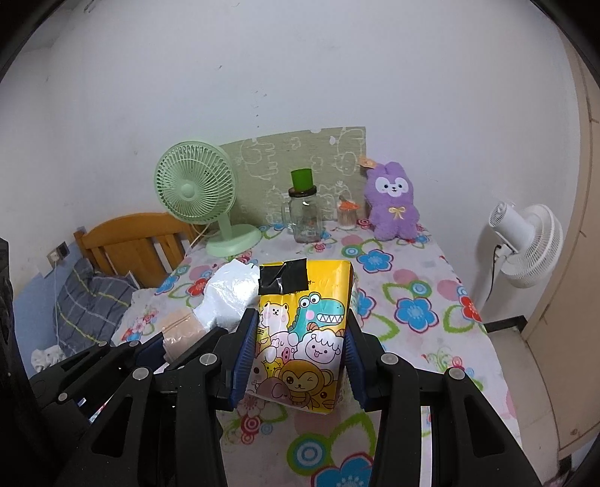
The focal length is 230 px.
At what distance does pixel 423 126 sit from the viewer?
51.7 cm

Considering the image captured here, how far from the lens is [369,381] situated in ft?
0.225

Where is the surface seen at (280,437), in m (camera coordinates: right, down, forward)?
(-0.021, 0.220, 0.217)

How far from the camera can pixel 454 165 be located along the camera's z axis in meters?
0.557

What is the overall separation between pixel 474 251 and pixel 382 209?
0.496m

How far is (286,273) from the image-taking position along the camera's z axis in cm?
11.8

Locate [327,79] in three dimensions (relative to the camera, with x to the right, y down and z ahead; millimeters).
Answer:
(80, -486, 490)

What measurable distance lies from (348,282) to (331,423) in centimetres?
22.7

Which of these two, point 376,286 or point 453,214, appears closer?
point 376,286

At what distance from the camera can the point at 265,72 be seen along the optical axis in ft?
1.617

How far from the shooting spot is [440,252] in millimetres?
484

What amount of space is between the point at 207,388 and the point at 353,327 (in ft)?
0.216

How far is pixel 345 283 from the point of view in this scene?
0.105 m

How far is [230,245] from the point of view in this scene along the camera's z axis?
0.623 meters

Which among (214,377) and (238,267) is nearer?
(214,377)

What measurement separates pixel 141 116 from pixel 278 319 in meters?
0.892

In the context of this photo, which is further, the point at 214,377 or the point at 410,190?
the point at 410,190

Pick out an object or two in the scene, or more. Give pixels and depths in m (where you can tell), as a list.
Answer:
- white pack [229,296]: 0.145 m
- table [413,285]: 0.412 m
- white standing fan [525,244]
